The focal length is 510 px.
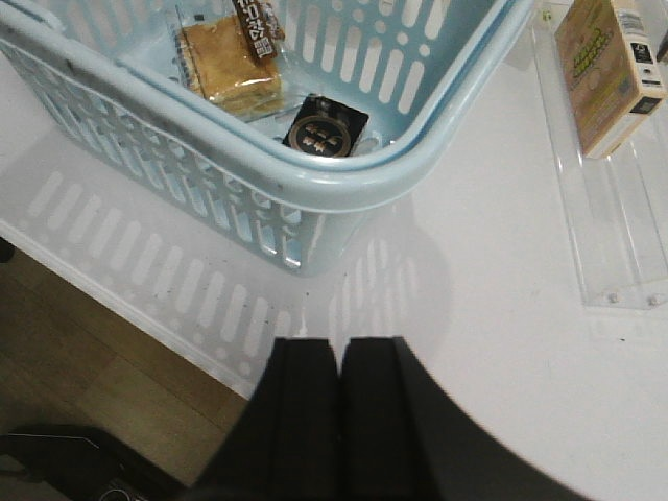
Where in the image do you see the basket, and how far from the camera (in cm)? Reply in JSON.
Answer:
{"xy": [408, 166], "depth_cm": 21.7}

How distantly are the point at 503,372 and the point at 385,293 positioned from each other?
101 mm

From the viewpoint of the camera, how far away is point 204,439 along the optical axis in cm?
106.5

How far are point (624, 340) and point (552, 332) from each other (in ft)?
0.185

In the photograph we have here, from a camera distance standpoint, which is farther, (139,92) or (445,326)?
(445,326)

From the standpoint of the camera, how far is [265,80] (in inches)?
16.24

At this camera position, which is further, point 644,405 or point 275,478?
point 644,405

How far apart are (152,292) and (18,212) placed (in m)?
0.123

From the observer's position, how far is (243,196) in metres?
0.300

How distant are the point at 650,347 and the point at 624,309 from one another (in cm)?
3.2

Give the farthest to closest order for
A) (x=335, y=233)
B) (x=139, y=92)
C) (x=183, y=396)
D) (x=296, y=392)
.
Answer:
(x=183, y=396) → (x=335, y=233) → (x=139, y=92) → (x=296, y=392)

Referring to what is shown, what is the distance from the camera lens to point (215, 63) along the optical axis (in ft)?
1.347

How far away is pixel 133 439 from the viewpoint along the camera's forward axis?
1051 millimetres

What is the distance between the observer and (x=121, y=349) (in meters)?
1.128

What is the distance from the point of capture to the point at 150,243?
389 mm

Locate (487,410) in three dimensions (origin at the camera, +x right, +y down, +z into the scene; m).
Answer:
(0.110, 0.120, 0.361)

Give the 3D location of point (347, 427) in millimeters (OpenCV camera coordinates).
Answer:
(3, 32, 87)

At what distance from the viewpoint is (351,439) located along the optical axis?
0.272ft
